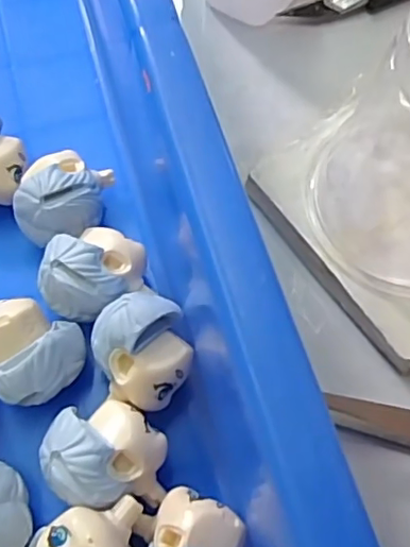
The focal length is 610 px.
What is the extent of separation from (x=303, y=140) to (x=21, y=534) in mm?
130

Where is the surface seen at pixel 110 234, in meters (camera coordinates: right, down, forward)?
(-0.025, -0.010, 0.156)

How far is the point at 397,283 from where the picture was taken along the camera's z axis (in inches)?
6.48

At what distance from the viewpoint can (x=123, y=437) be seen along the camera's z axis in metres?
0.13

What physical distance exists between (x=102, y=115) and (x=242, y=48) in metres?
0.06

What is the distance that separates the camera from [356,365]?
0.17 meters

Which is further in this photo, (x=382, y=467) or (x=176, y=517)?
(x=382, y=467)

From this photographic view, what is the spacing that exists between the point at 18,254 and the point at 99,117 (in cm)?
5.3

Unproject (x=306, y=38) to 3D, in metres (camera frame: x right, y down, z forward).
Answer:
(0.035, -0.082, 0.214)

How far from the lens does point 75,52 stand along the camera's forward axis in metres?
0.20

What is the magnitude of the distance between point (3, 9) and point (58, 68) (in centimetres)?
3.6

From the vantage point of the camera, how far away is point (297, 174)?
7.00 inches

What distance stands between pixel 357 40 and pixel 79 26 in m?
0.10

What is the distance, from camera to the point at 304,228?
0.17 m

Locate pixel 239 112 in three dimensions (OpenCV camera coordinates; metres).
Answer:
(0.011, -0.053, 0.199)

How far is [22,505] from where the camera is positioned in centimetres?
13.1

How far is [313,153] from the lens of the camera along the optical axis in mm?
181

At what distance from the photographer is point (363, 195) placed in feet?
0.57

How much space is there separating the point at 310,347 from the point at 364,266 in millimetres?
26
